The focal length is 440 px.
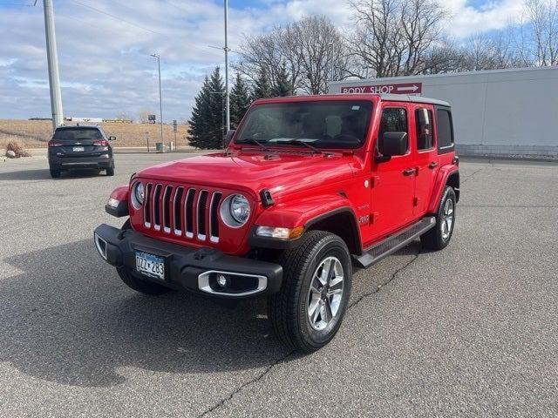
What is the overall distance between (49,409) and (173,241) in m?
1.32

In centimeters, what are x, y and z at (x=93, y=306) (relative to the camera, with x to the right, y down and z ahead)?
(-167, 88, 401)

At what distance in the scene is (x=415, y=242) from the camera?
6266mm

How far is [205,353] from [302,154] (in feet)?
6.20

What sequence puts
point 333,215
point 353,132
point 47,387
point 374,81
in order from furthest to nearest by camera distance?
point 374,81 → point 353,132 → point 333,215 → point 47,387

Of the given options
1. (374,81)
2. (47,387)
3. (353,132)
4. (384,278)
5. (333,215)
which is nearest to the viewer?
(47,387)

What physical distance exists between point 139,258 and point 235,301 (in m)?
0.82

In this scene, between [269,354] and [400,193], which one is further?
[400,193]

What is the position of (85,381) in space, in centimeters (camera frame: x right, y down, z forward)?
(-125, 112, 287)

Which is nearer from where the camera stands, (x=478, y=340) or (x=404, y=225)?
(x=478, y=340)

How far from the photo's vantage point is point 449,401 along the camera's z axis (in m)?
2.67

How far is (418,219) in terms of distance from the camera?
17.5ft

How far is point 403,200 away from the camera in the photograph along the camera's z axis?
4672mm

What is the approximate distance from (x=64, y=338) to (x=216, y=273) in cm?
150

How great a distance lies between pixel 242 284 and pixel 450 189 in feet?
13.5

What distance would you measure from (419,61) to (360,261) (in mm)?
45863

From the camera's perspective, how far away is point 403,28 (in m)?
44.6

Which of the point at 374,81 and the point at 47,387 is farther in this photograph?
the point at 374,81

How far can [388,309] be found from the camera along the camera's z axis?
4.01 meters

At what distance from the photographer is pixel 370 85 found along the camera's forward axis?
83.3 ft

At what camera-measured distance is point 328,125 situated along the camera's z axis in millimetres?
4207

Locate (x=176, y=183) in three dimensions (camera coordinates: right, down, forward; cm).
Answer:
(-77, -19, 336)

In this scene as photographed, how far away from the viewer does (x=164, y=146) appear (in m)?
39.9
